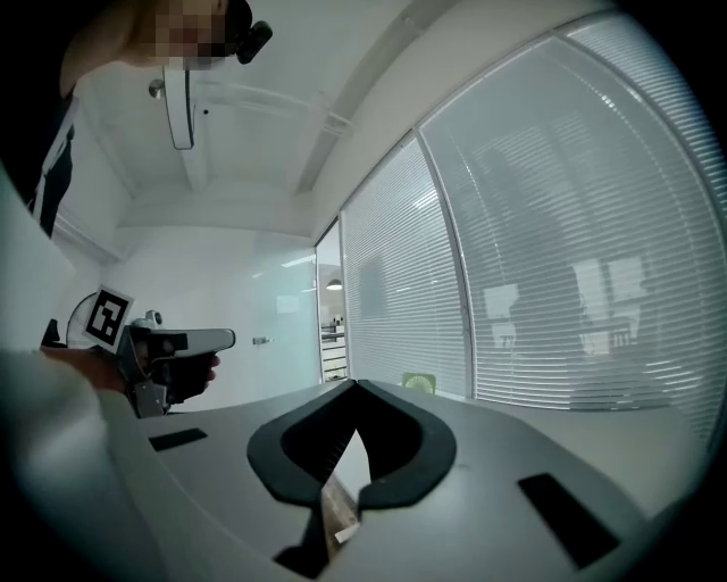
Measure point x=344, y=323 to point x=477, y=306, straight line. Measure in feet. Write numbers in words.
three feet
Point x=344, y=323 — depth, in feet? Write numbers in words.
four feet
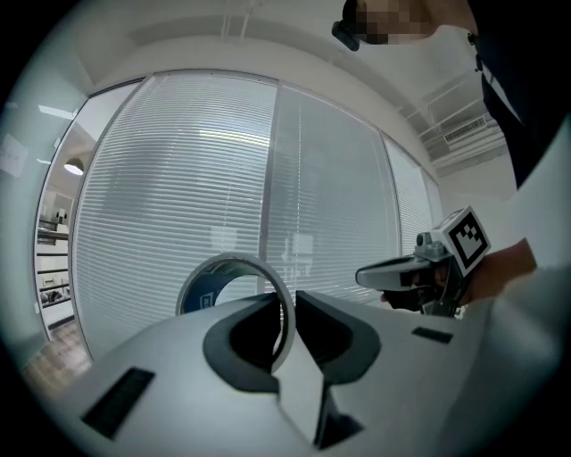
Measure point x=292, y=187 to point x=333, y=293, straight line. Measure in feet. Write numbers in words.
two feet
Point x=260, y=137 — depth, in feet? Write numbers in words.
two feet
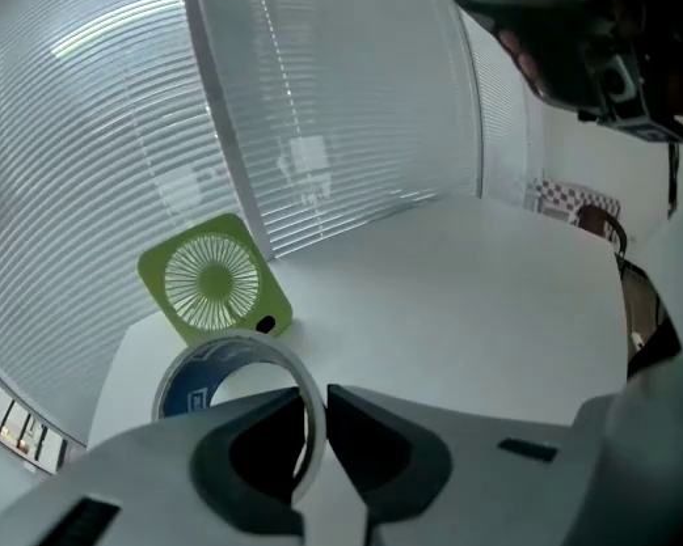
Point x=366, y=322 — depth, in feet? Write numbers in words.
one foot
